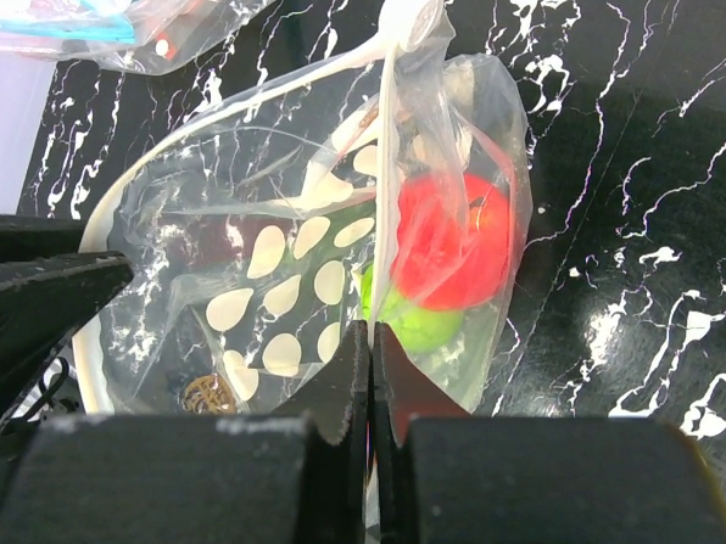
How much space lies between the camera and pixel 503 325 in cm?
34.0

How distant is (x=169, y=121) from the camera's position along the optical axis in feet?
1.568

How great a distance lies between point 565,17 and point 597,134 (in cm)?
8.7

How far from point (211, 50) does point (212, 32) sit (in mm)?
16

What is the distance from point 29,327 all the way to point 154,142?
1.306ft

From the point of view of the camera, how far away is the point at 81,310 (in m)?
0.152

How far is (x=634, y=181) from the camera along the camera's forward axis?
30.8 centimetres

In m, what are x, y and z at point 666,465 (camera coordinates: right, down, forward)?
(0.021, 0.013, 0.031)

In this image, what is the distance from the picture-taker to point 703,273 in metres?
0.291

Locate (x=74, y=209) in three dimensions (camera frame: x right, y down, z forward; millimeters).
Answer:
(-320, -69, 534)

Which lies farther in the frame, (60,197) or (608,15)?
(60,197)

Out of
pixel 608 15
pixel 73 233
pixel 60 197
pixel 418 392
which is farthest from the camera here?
pixel 60 197

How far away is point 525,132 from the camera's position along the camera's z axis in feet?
1.104

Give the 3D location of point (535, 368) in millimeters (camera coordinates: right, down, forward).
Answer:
(122, 68, 332)

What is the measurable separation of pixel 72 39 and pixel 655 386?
19.81 inches

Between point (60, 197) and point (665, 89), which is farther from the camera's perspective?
point (60, 197)

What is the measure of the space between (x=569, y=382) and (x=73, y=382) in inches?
19.64

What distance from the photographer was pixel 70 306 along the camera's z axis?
0.147 m

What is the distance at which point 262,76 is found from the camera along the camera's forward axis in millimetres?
432

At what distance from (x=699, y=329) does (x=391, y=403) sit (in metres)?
0.294

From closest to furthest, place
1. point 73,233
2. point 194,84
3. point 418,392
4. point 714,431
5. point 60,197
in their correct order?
point 418,392
point 73,233
point 714,431
point 194,84
point 60,197

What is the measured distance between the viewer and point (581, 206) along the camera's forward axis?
1.054 ft

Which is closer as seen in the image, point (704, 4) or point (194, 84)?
point (704, 4)
